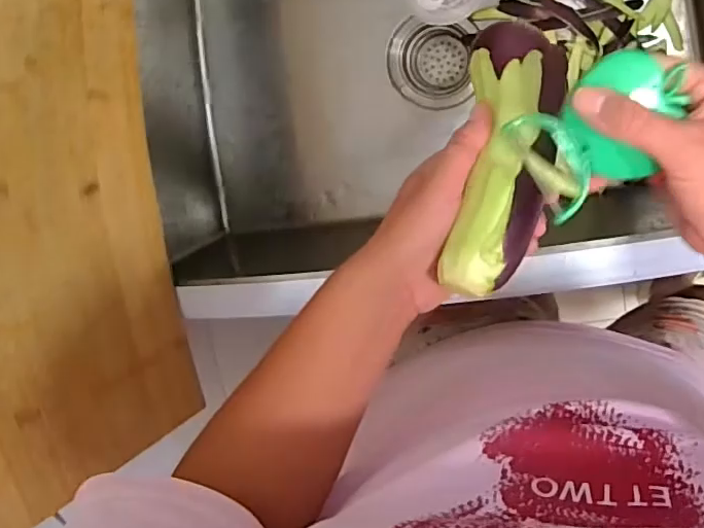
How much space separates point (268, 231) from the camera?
766 mm

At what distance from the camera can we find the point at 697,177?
0.248m

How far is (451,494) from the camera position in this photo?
0.294 m

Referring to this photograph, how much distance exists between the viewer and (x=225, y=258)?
0.783 metres

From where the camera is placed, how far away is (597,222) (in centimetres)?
58.8

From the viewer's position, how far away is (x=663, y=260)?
468mm

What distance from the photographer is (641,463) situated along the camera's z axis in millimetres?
295

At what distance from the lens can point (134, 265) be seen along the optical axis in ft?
1.786
